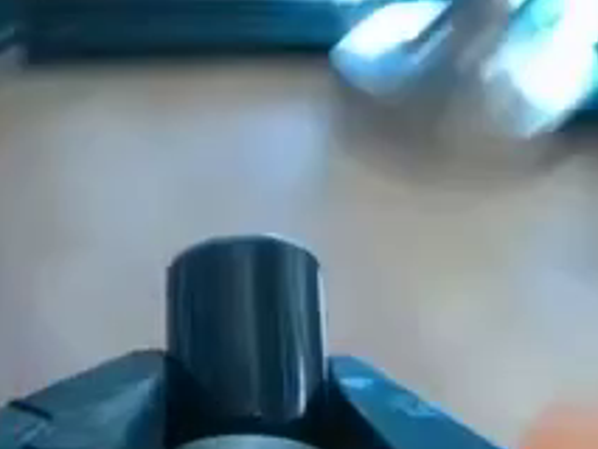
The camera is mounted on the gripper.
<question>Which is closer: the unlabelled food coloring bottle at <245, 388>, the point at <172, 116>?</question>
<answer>The nearer one is the unlabelled food coloring bottle at <245, 388>.</answer>
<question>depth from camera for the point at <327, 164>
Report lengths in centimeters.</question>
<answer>I'd say 44.4 centimeters.</answer>
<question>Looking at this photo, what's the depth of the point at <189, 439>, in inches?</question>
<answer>About 3.8 inches from the camera.</answer>
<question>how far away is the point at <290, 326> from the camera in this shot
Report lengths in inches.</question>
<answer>4.0 inches.</answer>
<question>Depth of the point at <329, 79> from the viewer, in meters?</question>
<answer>Roughly 0.529 meters.</answer>
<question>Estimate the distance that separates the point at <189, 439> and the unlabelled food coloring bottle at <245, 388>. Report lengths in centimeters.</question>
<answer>Approximately 0.8 centimeters.</answer>
